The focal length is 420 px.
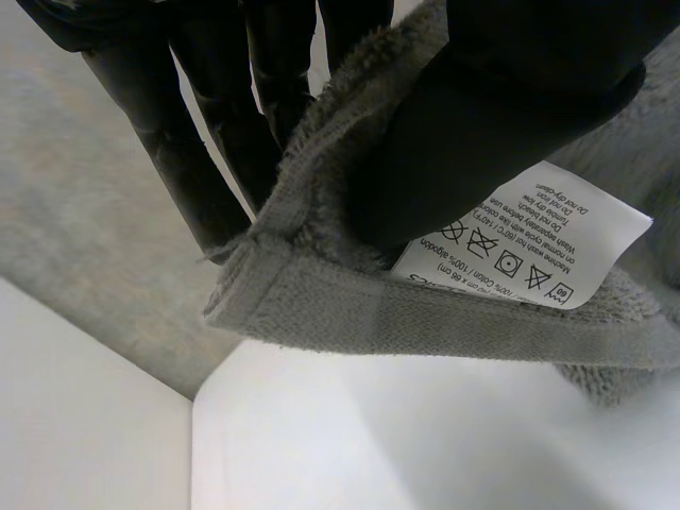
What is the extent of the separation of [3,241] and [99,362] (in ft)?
0.72

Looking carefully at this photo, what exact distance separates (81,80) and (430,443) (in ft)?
2.08

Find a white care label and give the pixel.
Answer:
(521, 250)

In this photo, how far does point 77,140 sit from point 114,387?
1.178 ft

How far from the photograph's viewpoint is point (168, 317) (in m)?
0.70

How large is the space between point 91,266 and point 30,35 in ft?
1.05

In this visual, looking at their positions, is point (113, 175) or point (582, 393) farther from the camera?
point (113, 175)

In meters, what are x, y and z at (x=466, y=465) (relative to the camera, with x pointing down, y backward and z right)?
(0.153, -0.305, 0.093)

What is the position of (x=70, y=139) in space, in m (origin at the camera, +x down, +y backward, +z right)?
(-0.169, -0.587, -0.384)

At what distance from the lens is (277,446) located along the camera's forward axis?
1.546ft

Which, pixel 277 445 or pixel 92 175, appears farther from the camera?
pixel 92 175

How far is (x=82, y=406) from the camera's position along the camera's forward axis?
526 mm

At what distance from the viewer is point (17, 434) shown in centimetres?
42.7

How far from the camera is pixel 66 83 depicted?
56.7 centimetres

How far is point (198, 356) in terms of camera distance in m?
0.74

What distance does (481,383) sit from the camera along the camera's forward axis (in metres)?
0.35

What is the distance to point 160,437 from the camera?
593 millimetres

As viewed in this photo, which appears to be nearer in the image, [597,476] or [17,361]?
[597,476]
